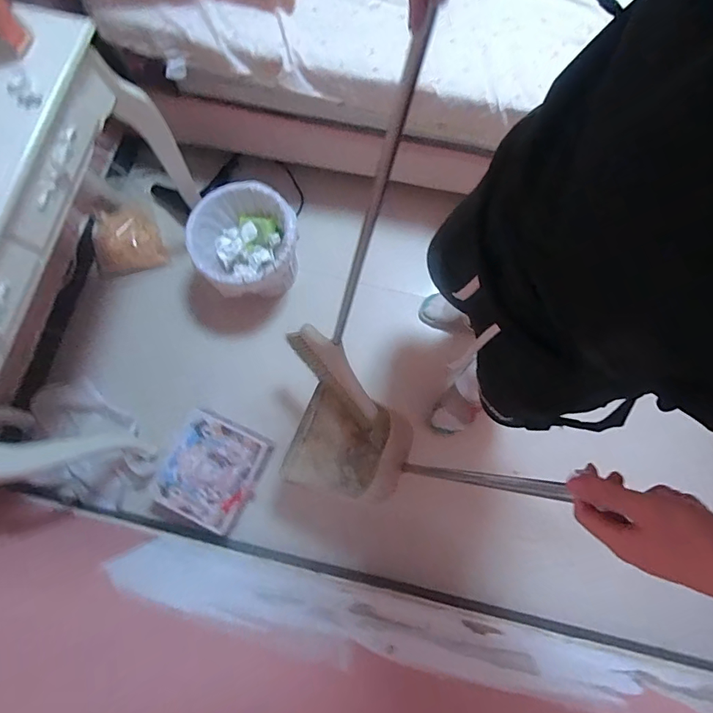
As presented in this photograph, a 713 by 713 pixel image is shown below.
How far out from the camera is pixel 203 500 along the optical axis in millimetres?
1172

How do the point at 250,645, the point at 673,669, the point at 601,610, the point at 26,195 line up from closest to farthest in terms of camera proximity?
the point at 26,195, the point at 250,645, the point at 673,669, the point at 601,610

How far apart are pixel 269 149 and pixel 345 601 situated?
50.21 inches

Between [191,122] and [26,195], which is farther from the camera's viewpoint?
[191,122]

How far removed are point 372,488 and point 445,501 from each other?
1.519 ft

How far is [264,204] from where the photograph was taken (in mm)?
1176

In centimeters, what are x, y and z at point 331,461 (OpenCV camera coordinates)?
(-5.6, 24.9, 106.4)

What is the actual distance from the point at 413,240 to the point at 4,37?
0.952m

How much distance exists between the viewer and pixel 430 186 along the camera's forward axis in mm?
1270

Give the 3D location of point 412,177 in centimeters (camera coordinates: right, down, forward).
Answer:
(16.4, -52.1, 122.4)

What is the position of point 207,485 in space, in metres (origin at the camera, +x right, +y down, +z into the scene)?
(-0.383, 0.333, 1.180)

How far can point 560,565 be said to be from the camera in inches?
47.94

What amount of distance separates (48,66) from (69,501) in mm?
1062

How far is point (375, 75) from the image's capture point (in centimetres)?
92.7

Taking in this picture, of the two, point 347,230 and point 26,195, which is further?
point 347,230

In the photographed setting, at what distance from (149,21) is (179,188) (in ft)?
1.575

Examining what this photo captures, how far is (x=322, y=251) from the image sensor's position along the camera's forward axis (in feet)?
4.854

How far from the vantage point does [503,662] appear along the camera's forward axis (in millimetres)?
890

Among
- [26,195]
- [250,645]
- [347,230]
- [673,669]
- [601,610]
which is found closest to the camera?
[26,195]

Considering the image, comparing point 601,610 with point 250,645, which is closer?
point 250,645

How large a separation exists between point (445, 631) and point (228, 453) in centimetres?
67.5

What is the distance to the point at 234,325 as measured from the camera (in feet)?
4.925

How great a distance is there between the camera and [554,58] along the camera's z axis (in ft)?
2.951
